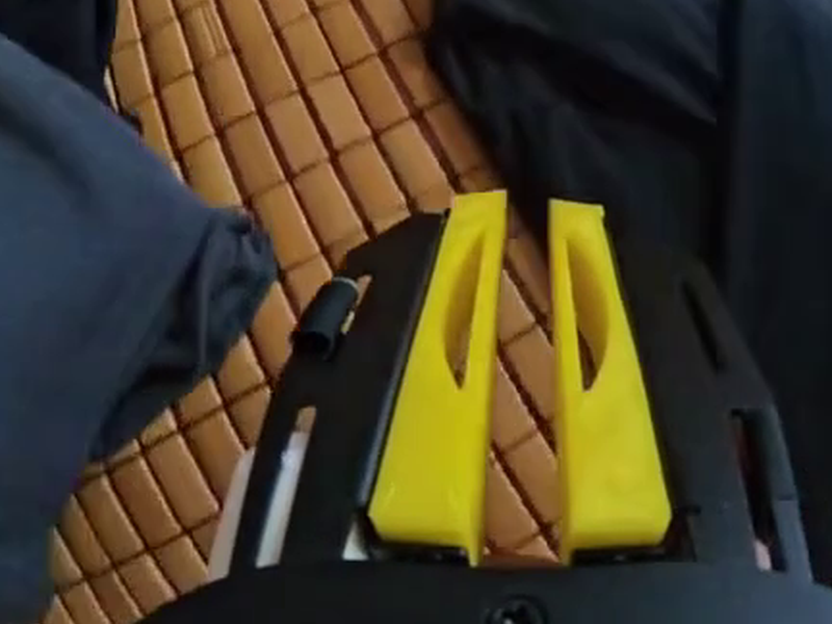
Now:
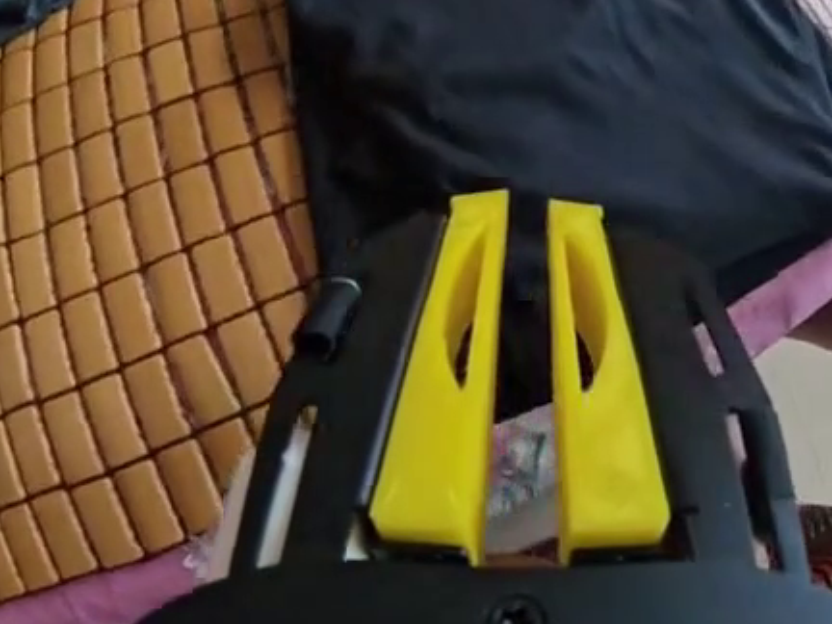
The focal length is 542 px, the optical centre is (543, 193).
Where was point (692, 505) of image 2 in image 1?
on the gripper
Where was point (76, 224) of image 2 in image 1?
hidden
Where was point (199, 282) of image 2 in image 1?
out of view
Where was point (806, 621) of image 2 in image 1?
on the gripper
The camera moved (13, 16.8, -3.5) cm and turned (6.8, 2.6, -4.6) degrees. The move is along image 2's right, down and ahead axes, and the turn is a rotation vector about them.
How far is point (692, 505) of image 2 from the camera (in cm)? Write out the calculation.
Match in image 1: it moves with the camera, so can't triangulate
Depth by eye ≈ 6.1 cm
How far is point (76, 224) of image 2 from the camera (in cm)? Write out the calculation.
Match in image 1: hidden, so can't triangulate
Depth by eye ≈ 18.5 cm
